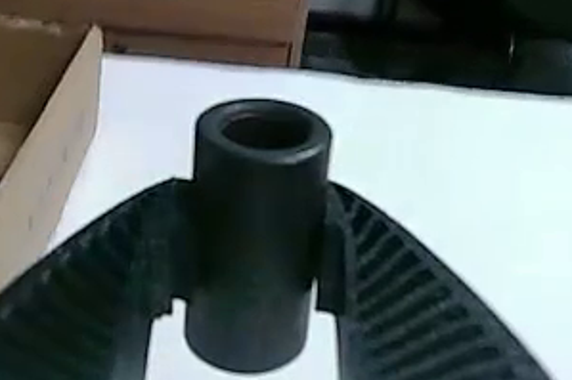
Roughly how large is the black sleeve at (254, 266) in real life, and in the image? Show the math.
Physical size ~ 4.2 cm
Edges: (246, 374), (267, 99)
Size in the image = sqrt((267 - 246)**2 + (374 - 99)**2) = 276 px
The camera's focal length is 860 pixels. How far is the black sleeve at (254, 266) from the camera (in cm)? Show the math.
Depth = focal length * physical size / size in the image = 860 * 4.2 / 276 = 13.1 cm
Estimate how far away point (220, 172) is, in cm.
12.3
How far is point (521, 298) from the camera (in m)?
0.31
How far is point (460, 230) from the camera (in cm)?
34.0
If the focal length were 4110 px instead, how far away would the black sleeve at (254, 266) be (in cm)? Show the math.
Depth = focal length * physical size / size in the image = 4110 * 4.2 / 276 = 62.5 cm
